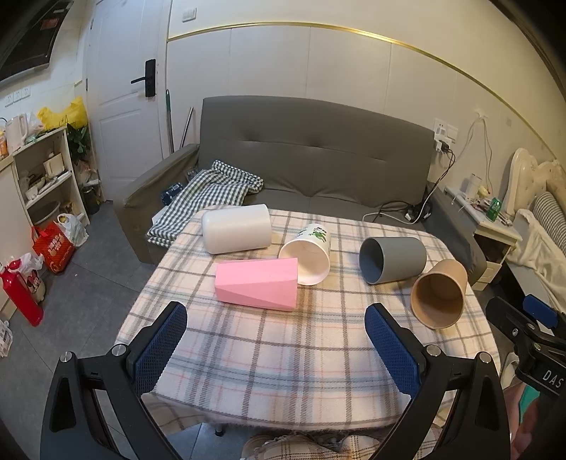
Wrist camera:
[INFO] camera proximity point x=307, y=293 vs point x=231, y=425: Point x=231, y=425.
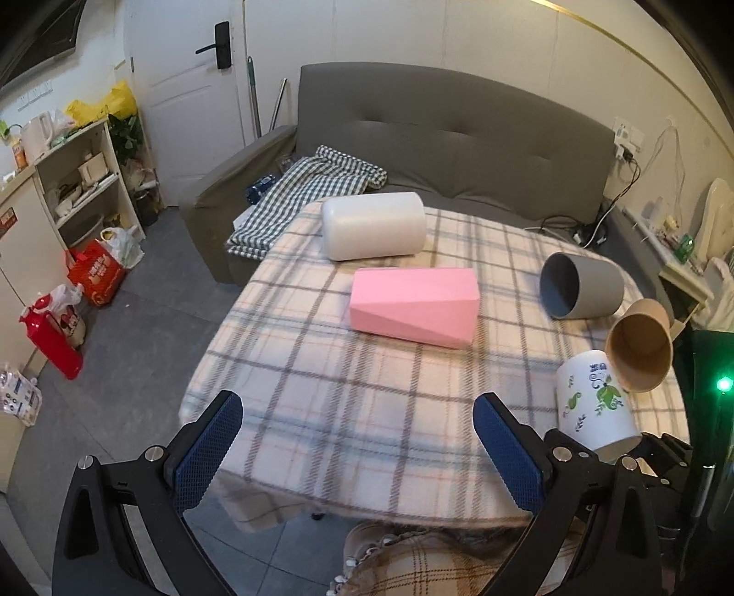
[INFO] camera proximity point x=445, y=245 vs point x=480, y=171: Point x=445, y=245.
